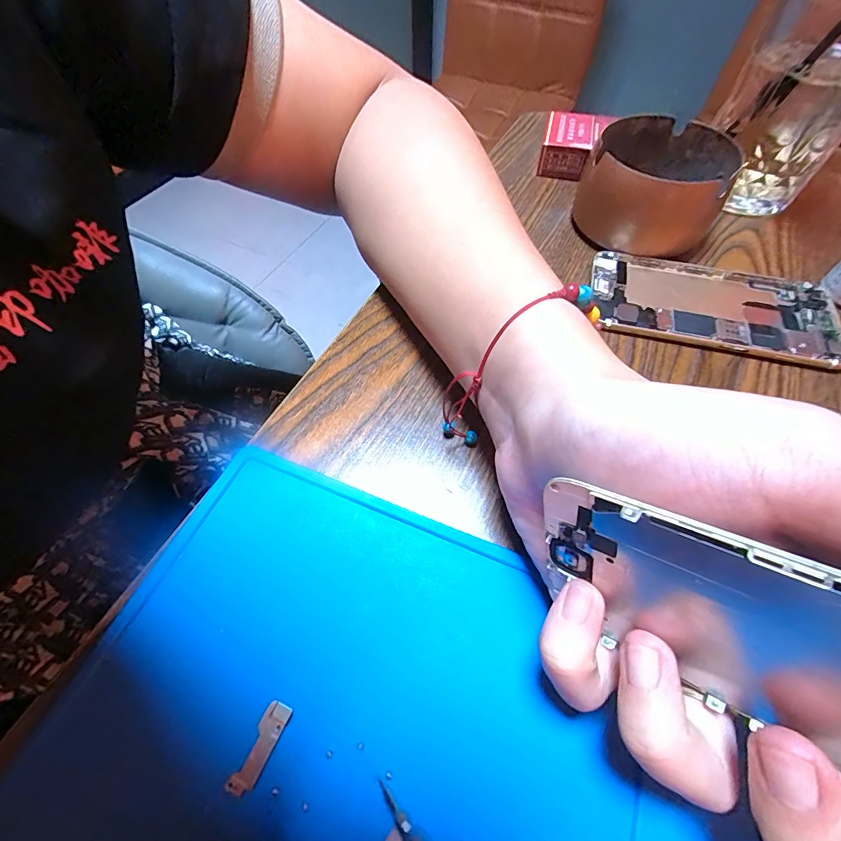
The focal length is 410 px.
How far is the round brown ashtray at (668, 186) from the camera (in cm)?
26.5
